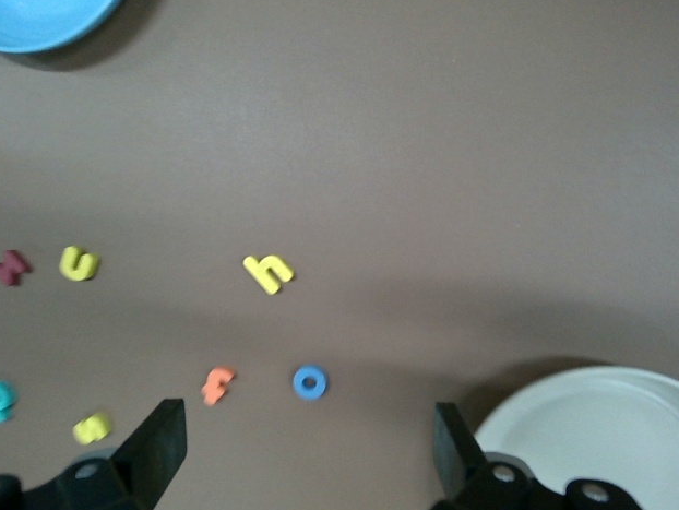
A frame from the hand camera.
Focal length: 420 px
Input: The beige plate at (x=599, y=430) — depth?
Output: 0.297 m.
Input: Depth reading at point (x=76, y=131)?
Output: 0.331 m.
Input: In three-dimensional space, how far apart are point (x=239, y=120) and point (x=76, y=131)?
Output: 0.134 m.
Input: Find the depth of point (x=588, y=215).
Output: 0.291 m.
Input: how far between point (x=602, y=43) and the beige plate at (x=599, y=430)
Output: 0.267 m.
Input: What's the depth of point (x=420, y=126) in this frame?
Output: 0.298 m.
